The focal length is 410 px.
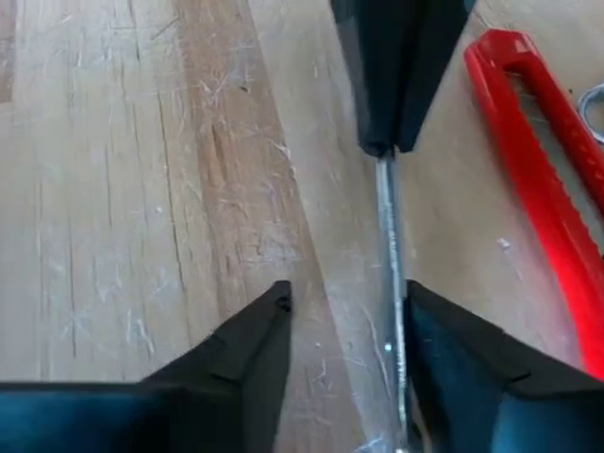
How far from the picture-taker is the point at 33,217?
121 mm

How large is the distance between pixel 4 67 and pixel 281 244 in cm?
11.8

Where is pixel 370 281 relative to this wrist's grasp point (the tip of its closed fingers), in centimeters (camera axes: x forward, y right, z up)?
(0.4, 0.6, 0.5)

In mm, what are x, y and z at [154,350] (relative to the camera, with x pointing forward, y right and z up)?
(106, -38, -32)

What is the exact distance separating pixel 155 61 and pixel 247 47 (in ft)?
0.108

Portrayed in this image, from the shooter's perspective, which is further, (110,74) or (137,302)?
(110,74)

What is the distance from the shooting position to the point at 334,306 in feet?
0.363

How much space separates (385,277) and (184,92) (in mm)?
91

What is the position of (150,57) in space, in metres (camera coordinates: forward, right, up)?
(0.146, -0.054, 0.060)

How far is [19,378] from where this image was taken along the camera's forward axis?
0.104m

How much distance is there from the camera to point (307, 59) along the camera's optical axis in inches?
5.73

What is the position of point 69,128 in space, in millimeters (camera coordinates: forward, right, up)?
(134, -75, 32)

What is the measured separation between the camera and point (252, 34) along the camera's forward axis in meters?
0.150

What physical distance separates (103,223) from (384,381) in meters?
0.091

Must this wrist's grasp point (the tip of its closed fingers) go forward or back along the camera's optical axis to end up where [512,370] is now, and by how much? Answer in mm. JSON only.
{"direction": "back", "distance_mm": 49}

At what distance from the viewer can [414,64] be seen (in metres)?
0.099

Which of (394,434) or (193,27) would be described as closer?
(394,434)

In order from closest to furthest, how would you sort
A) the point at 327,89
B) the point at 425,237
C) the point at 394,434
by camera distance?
the point at 394,434 → the point at 425,237 → the point at 327,89

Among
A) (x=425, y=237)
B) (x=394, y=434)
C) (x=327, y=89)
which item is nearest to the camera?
(x=394, y=434)

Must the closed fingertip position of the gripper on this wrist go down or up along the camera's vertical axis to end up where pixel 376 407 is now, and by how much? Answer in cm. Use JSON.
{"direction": "down", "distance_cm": 2.5}

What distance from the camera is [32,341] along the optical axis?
0.107 m

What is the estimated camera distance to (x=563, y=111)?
0.129 metres

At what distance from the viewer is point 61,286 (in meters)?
0.113

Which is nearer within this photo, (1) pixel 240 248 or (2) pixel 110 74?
(1) pixel 240 248

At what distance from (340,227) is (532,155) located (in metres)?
0.063

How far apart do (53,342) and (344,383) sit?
0.250 ft

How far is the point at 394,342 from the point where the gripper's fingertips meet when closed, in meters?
0.016
